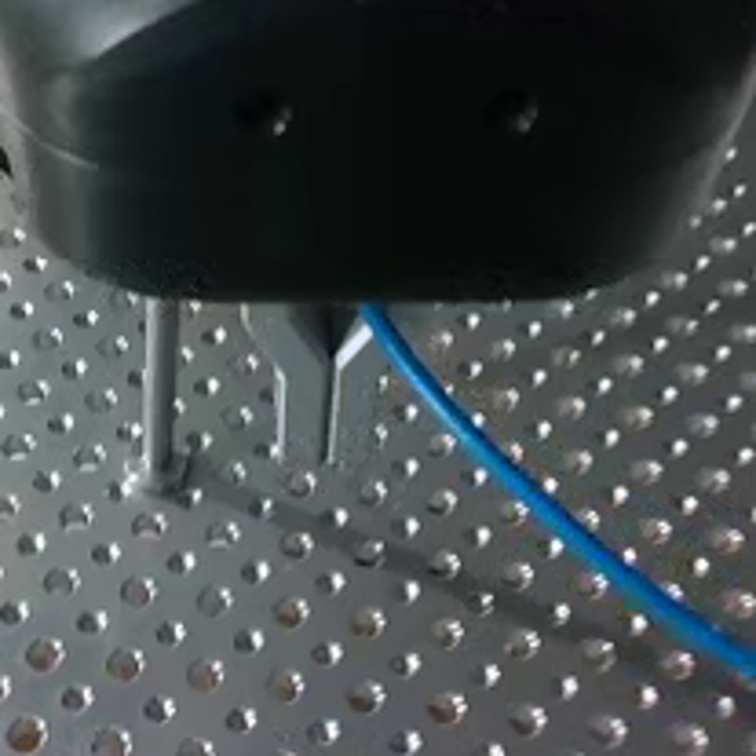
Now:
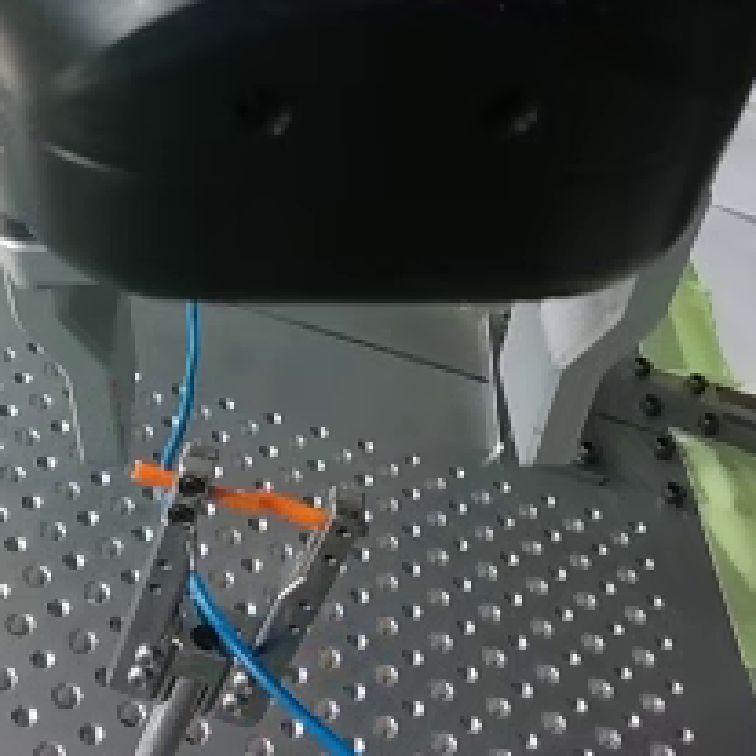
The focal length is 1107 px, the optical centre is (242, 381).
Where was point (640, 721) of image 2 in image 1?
[709, 262]
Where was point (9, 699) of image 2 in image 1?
[68, 306]
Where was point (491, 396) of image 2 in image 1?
out of view
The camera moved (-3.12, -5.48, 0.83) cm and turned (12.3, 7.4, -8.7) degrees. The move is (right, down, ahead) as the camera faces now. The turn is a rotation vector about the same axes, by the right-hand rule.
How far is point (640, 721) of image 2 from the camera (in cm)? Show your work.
In image 1: (709, 262)
Lens distortion: small
Corrected for the turn = (709, 262) rotated by (-12.3, -7.4, 8.7) degrees = (545, 559)
Shift in y = 559 − 721 = -162 px
Pixels from centre = 559 − 381 = 178 px
Depth = (focal length × move down − pixels from centre × move ahead) / shift = (1107 × (-5.48) − 178 × 0.83) / (-162) = (-6066.36 − 147.74) / (-162) = -6214.1 / (-162) = 38.4 cm
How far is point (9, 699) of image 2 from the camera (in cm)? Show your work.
In image 1: (68, 306)
Lens distortion: small
Corrected for the turn = (68, 306) rotated by (-12.3, -7.4, 8.7) degrees = (-88, 508)
Shift in y = 508 − 699 = -191 px
Pixels from centre = 508 − 381 = 127 px
Depth = (focal length × move down − pixels from centre × move ahead) / shift = (1107 × (-5.48) − 127 × 0.83) / (-191) = (-6066.36 − 105.41) / (-191) = -6171.77 / (-191) = 32.3 cm
